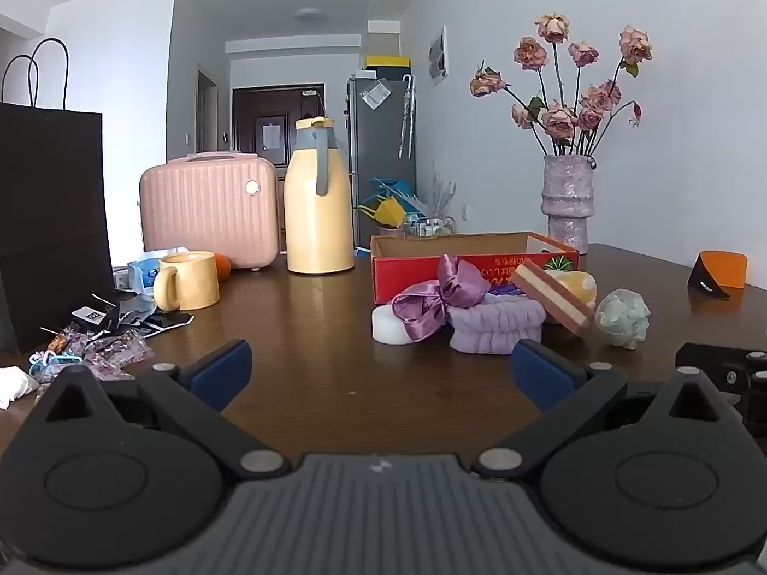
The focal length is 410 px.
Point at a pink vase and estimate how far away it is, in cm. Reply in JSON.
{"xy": [566, 195], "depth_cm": 89.5}
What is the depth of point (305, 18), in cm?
383.9
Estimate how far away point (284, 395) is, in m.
0.341
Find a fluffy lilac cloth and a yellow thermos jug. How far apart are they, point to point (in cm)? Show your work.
Fluffy lilac cloth: pixel (493, 325), depth ~ 41.0 cm
Yellow thermos jug: pixel (317, 177), depth ~ 75.4 cm
Difference in the image plane ~ 31.5 cm
Depth difference = 75.4 - 41.0 = 34.4 cm
Total distance = sqrt(difference in the image plane**2 + depth difference**2) = sqrt(31.5**2 + 34.4**2) = 46.6 cm
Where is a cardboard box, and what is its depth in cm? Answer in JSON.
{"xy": [402, 264], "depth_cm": 59.5}
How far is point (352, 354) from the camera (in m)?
0.430
